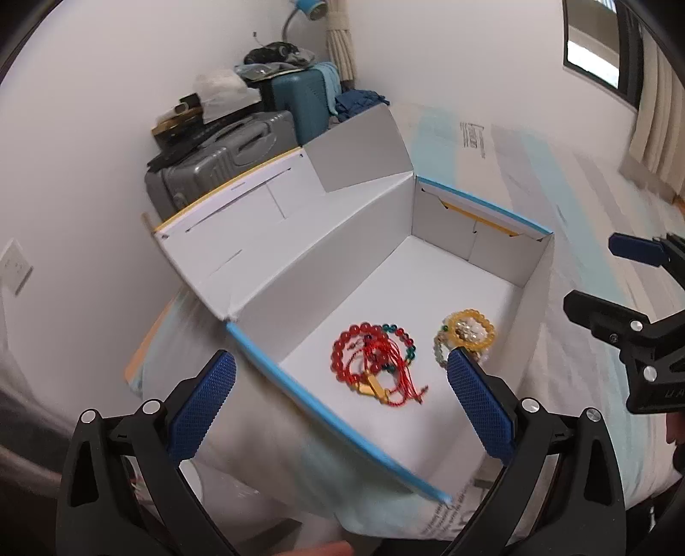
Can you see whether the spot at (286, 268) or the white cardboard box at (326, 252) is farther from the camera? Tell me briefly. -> The white cardboard box at (326, 252) is farther.
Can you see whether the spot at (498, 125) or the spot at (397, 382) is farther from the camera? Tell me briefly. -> The spot at (498, 125) is farther.
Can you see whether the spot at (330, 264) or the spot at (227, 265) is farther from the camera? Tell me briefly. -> The spot at (227, 265) is farther.
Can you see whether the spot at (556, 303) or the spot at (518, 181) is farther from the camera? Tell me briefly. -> The spot at (518, 181) is farther.
